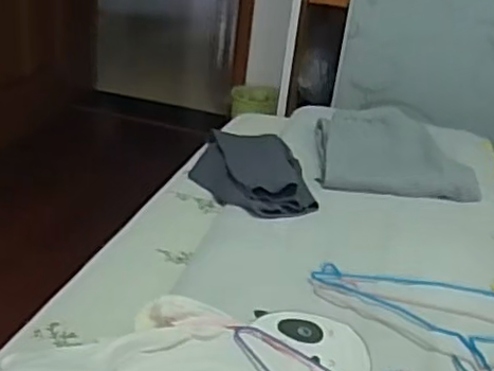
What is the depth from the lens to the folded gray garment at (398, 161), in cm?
132.0
